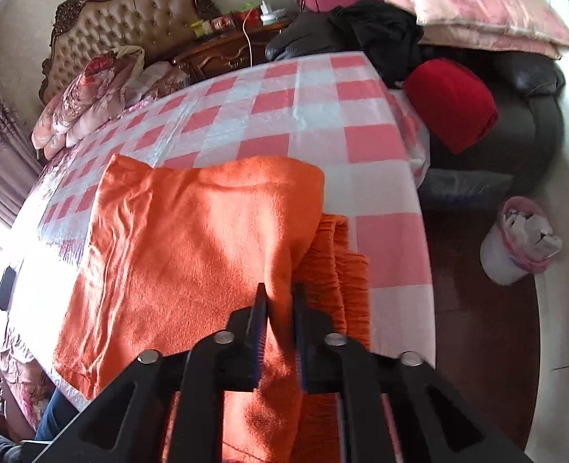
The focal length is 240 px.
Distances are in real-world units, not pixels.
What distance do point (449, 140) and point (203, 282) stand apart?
538 millimetres

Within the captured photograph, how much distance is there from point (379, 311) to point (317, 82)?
0.998ft

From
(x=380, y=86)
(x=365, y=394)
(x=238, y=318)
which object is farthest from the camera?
(x=380, y=86)

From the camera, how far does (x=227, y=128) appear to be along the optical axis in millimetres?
287

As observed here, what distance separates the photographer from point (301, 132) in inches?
9.62

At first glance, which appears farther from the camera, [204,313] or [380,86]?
[380,86]

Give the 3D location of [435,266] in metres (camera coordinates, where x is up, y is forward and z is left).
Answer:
(-0.113, 0.691, -0.493)

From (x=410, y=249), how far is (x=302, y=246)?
0.084 m

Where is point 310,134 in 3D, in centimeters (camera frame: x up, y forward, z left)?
(10.0, 23.9, -2.7)

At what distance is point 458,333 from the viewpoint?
566 millimetres

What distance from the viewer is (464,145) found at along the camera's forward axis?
41.2 centimetres

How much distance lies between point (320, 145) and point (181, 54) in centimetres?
110.8

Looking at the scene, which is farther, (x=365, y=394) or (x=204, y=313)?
(x=204, y=313)

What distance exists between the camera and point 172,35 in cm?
99.5

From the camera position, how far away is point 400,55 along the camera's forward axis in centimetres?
38.3

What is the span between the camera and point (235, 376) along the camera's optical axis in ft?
0.208

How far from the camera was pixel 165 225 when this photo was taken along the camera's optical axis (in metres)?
0.184

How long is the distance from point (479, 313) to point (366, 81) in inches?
29.68

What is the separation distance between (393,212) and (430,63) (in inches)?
16.83

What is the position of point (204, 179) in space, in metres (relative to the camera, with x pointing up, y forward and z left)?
(0.042, 0.188, 0.065)

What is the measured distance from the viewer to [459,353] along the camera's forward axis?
0.535 metres

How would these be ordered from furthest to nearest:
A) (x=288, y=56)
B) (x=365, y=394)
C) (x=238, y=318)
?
(x=288, y=56) → (x=238, y=318) → (x=365, y=394)
